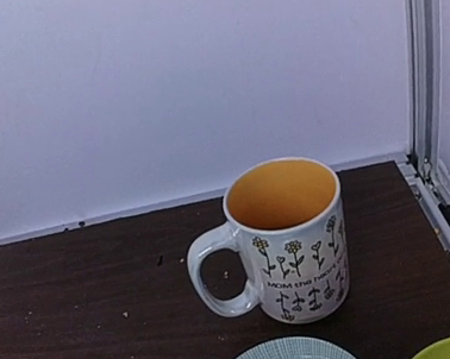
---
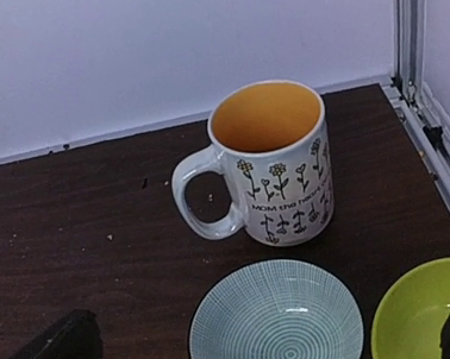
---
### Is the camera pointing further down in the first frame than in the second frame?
no

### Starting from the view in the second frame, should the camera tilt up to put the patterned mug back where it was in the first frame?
yes

